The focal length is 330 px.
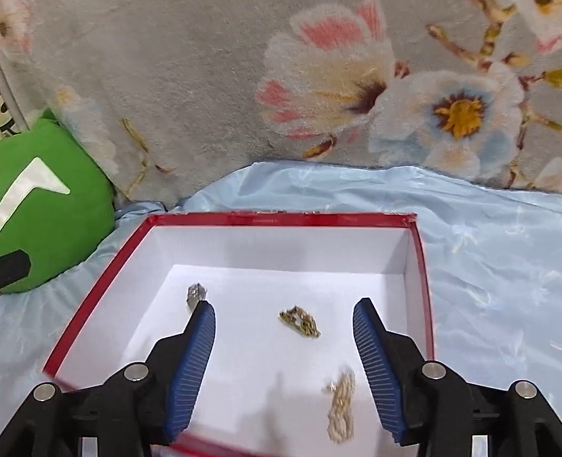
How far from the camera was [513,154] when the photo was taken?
0.370 m

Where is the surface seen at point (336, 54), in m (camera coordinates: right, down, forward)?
(0.063, -0.199, 0.332)

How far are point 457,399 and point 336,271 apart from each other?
33.1cm

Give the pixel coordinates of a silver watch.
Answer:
(196, 294)

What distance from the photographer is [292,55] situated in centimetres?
34.4

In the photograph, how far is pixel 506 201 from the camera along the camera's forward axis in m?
0.362

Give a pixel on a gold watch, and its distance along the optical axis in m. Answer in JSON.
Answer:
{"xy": [299, 320], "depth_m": 0.338}

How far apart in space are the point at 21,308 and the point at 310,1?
0.637m

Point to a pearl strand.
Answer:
(342, 404)

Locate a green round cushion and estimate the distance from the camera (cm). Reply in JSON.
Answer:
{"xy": [34, 211], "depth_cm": 45.3}

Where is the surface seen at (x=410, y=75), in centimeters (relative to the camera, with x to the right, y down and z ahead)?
(15.1, -17.9, 33.2)

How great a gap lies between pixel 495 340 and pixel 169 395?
34.0 cm

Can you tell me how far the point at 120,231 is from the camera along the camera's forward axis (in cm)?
54.2

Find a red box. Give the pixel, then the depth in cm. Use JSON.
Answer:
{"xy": [421, 274], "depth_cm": 26.9}

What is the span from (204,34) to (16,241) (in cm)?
46.2

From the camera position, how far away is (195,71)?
384mm

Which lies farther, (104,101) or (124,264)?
(104,101)

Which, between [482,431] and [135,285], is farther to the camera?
[135,285]

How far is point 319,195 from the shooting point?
0.440 meters

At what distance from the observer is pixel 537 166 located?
36.3 cm

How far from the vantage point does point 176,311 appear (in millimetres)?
387

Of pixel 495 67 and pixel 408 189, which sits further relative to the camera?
pixel 408 189
